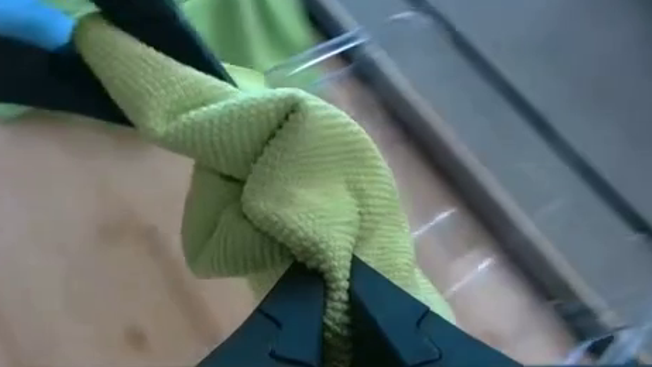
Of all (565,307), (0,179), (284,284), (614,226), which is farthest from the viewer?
(614,226)

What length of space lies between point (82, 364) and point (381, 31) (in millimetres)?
1608

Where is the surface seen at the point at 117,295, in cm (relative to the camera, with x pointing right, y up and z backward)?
(-14.5, -7.8, -30.6)

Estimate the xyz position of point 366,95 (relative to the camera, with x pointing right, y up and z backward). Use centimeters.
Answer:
(3.7, 8.4, -44.0)

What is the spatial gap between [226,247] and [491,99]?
5.585 feet

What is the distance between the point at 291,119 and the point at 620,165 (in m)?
1.87

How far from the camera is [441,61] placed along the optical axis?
5.569ft

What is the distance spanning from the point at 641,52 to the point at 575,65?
35.7cm

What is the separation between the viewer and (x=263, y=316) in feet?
0.23

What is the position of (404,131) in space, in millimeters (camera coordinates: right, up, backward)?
(71, 47, -429)

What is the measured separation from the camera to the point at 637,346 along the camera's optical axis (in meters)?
0.37

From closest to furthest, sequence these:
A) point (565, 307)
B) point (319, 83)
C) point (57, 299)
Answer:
point (57, 299) → point (565, 307) → point (319, 83)

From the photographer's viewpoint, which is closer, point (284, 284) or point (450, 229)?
point (284, 284)

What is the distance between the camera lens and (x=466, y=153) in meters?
0.42

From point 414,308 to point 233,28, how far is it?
38.1 centimetres

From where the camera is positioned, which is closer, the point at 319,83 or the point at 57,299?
the point at 57,299

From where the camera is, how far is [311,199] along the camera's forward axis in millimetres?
96

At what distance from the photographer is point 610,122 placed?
174.6 centimetres

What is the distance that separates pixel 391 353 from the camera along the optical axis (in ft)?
0.22

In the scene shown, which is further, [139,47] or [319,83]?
[319,83]

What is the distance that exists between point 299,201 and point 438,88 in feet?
5.33

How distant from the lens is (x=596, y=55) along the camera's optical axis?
6.248 ft

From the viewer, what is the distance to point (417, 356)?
0.06 m
